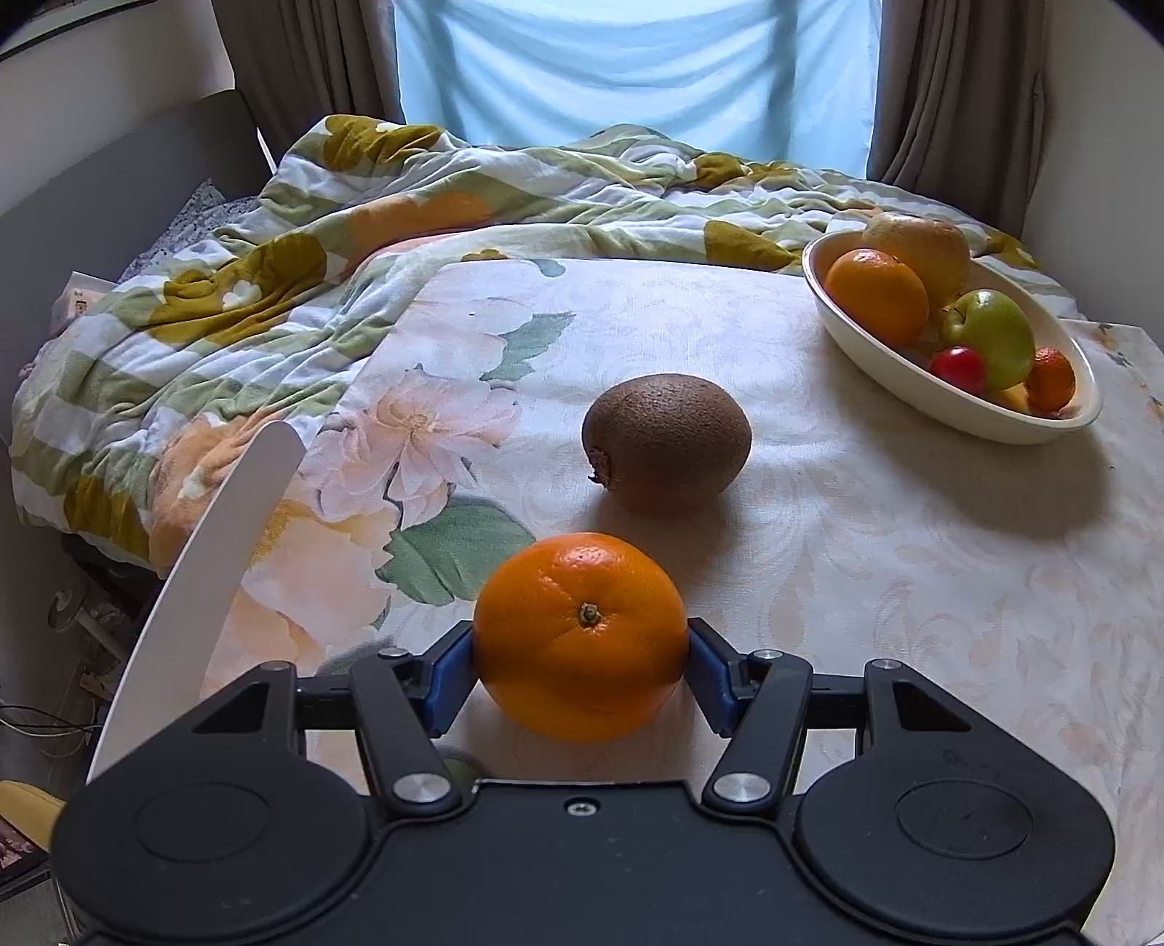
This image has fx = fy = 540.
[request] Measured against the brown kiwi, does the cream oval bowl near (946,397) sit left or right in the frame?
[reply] Right
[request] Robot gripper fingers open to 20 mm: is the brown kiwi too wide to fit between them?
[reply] Yes
